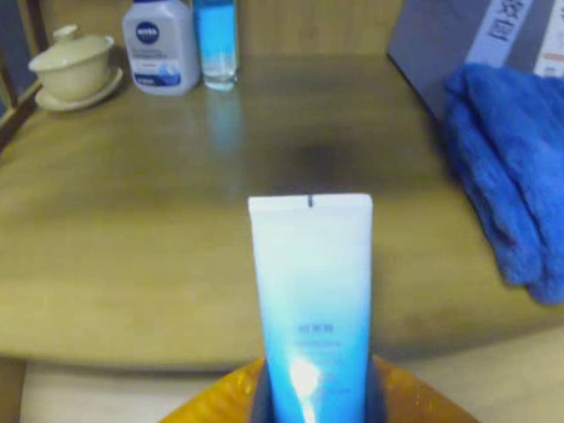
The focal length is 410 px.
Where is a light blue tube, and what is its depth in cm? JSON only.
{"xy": [310, 228], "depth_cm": 10.7}
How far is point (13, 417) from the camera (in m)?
0.212
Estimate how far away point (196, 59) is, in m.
0.332
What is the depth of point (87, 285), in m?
0.192
